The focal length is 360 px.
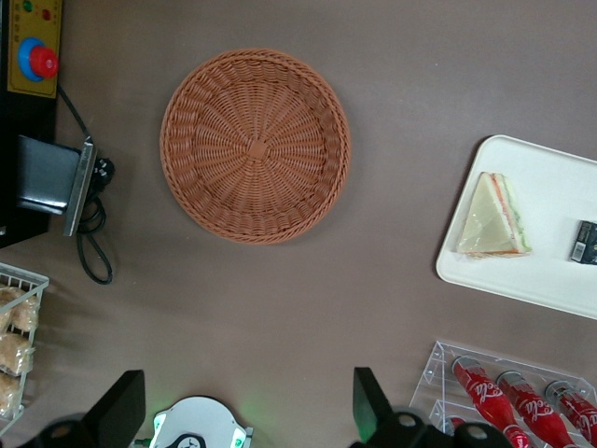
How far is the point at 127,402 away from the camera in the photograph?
125mm

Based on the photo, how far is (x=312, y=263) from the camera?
2.146 ft

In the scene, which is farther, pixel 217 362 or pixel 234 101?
pixel 217 362

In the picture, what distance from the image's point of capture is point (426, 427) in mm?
101

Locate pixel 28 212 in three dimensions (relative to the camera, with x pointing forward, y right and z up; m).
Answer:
(0.586, -0.444, 0.027)

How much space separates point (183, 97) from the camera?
541mm

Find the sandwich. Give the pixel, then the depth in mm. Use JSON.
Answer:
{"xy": [492, 217], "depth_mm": 625}

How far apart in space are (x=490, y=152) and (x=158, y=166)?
1.832 feet

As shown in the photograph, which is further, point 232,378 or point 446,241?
point 232,378

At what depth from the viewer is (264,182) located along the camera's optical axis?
1.979 ft

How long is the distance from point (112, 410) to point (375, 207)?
1.819 feet

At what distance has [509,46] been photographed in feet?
1.84

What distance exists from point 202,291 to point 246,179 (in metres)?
0.23

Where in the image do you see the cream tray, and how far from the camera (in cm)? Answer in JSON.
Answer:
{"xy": [561, 280], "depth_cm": 65.4}

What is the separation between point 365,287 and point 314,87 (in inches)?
14.00

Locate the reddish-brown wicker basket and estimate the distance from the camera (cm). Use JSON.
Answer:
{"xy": [255, 146], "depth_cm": 58.8}

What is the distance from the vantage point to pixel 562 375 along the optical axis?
700mm

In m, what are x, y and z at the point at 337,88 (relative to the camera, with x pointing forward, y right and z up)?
(0.579, 0.058, 0.225)

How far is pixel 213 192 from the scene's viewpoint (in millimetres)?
608

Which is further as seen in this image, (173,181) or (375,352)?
(375,352)
